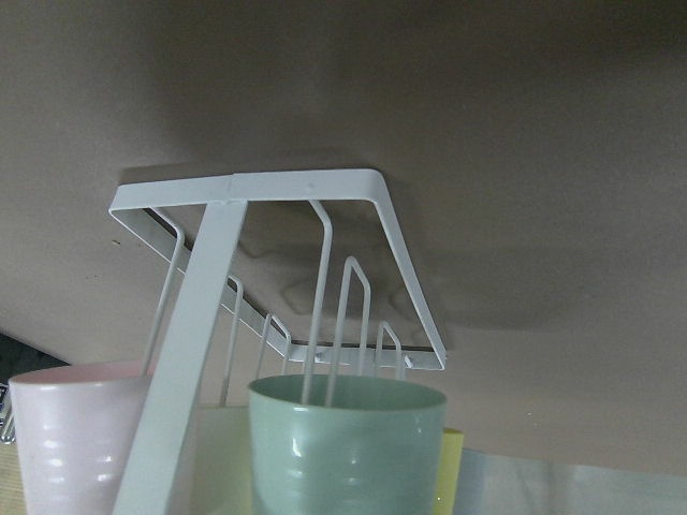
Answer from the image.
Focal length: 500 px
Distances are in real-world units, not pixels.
Q: Distance from pixel (72, 117) to pixel (55, 223)?
A: 11.0 centimeters.
Q: What's farther from the viewpoint: pixel (13, 260) or pixel (71, 65)?
A: Pixel (13, 260).
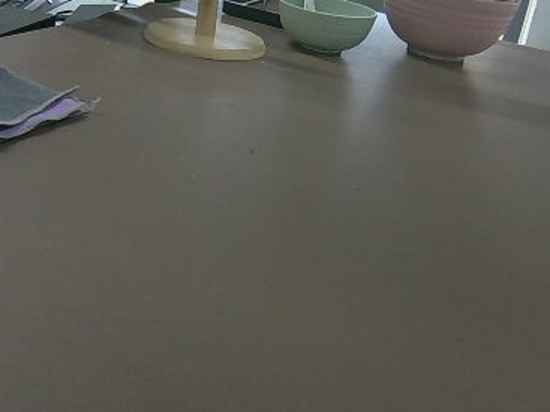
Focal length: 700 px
Q: Distance from pixel (277, 403) to pixel (236, 228)?
A: 15.7 centimeters.
Q: What's farther from the viewpoint: pixel (86, 355) or pixel (221, 164)?
A: Pixel (221, 164).
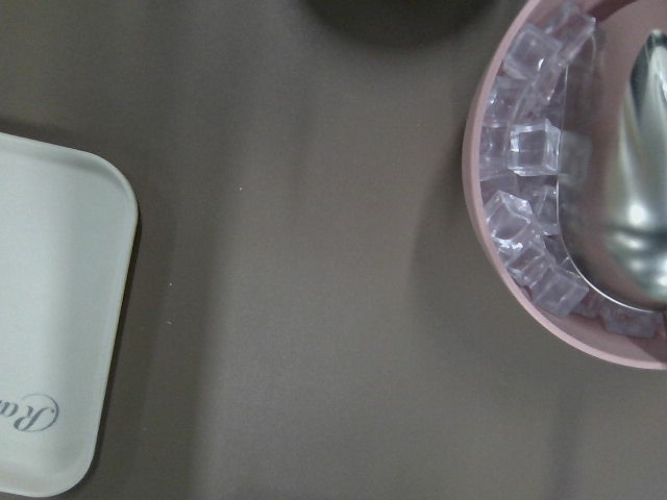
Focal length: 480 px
Q: Distance from pixel (322, 164) to pixel (451, 140)?
A: 8.2 centimeters.
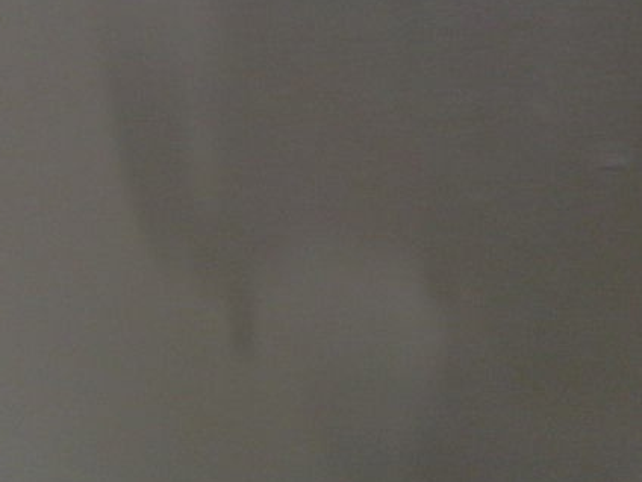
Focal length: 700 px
Q: Distance from pixel (152, 382) to pixel (573, 181)?
A: 14.6 centimeters.
